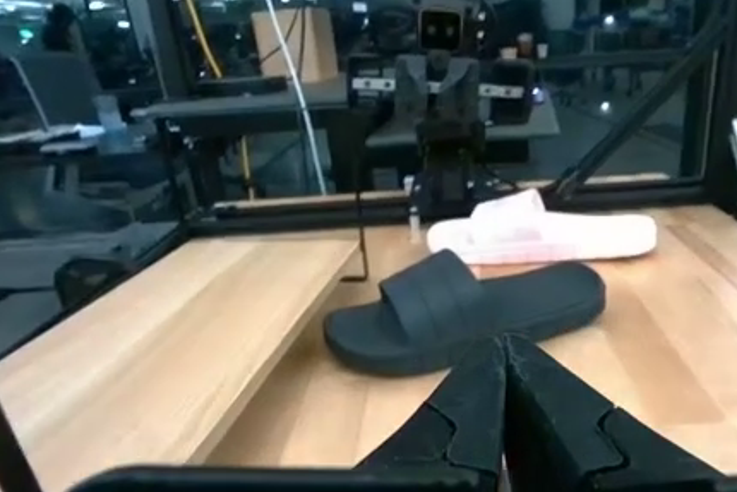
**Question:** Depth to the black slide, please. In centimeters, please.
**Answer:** 41.7 cm.

